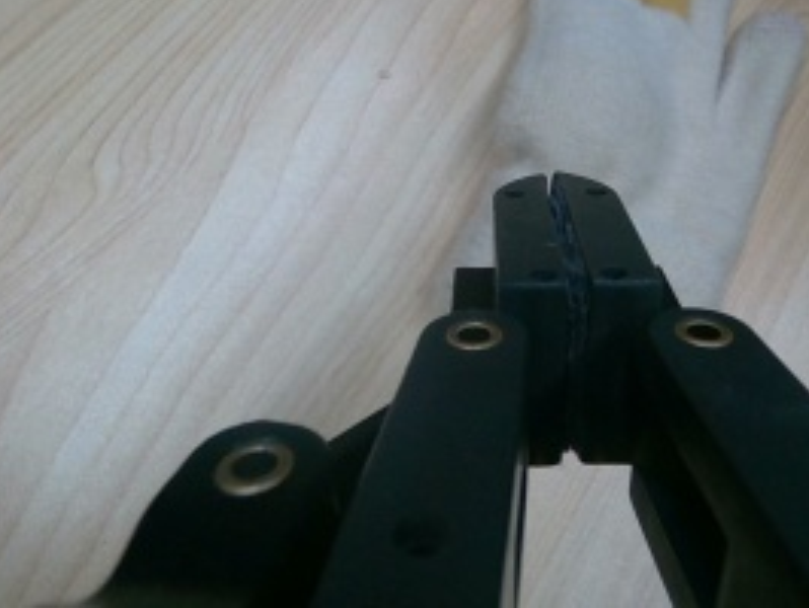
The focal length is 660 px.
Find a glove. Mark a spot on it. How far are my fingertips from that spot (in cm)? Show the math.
Where the fingertips would meet: at (563, 255), depth ≈ 11.2 cm
Glove: at (640, 107), depth ≈ 20.0 cm
Ahead = object depth - fingertip depth = 20.0 - 11.2 = 8.8 cm
Right of the fingertips ≈ 3.1 cm
Down from the fingertips ≈ -4.3 cm
Distance = sqrt(ahead^2 + right^2 + down^2) = sqrt(8.8^2 + 3.1^2 + (-4.3)^2) = 10.3 cm
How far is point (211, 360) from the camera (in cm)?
17.9
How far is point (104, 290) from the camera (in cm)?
18.3
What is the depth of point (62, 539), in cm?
15.8
